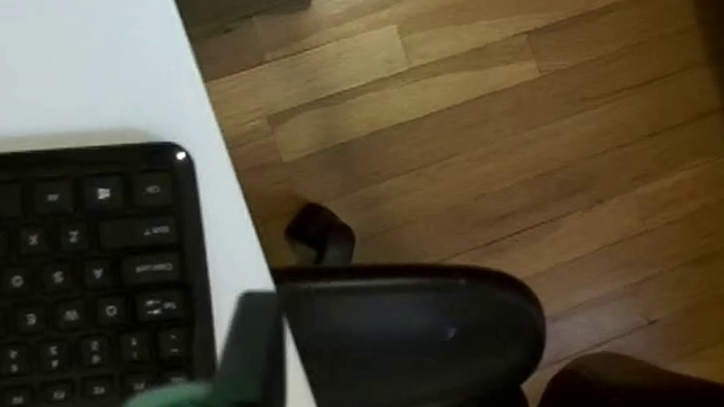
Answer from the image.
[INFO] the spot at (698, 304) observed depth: 1.39 metres
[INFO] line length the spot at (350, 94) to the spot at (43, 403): 0.85 metres
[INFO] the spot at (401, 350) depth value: 0.58 metres
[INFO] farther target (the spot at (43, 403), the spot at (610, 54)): the spot at (610, 54)
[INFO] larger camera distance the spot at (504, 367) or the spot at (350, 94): the spot at (350, 94)
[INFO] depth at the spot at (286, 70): 1.25 metres
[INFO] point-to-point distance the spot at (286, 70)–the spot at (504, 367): 0.72 metres
